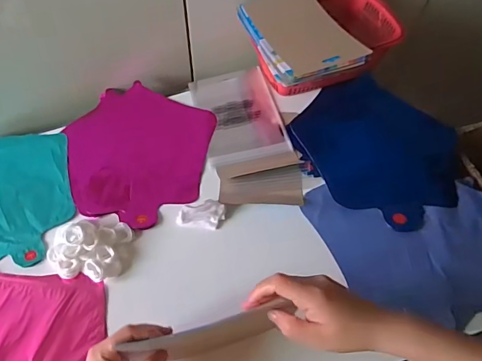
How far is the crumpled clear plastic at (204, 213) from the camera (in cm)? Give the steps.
Edge pixels: (178, 211), (225, 217)
Actual size ≈ 6.4 cm
Apparent size = √((225 − 178)² + (217 − 211)²) = 47 px
Focal length ≈ 390 px
Distance from the camera = focal length × actual size ÷ apparent size = 390 × 6.4 ÷ 47 = 53.1 cm
